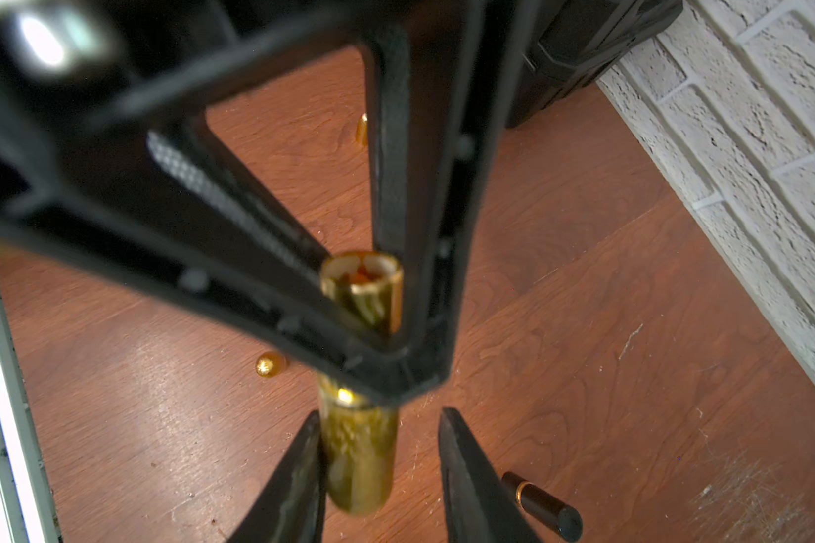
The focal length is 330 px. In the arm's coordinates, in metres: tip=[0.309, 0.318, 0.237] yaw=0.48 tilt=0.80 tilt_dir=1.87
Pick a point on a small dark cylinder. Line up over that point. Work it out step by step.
Small dark cylinder: pixel (550, 511)
Going straight down, the gripper lands at: (390, 431)
Gap right in the image ≈ 0.146 m
Gap up in the image ≈ -0.078 m
Image right, in the arm's axes = (cos(yaw), sin(yaw)) = (cos(0.48), sin(0.48)) = (0.887, 0.462)
Image up, in the arm's axes = (-sin(yaw), cos(yaw)) = (-0.462, 0.887)
Move = gap right × image right + gap up × image up = 0.146 × (0.887, 0.462) + (-0.078) × (-0.462, 0.887) = (0.166, -0.002) m
Target = tip + move = (0.309, 0.318) + (0.166, -0.002) = (0.475, 0.316) m
Length of the move = √(0.166² + (-0.002)²) = 0.166 m
Lined up already (within 0.02 m)? 0.166 ≥ 0.02, so no
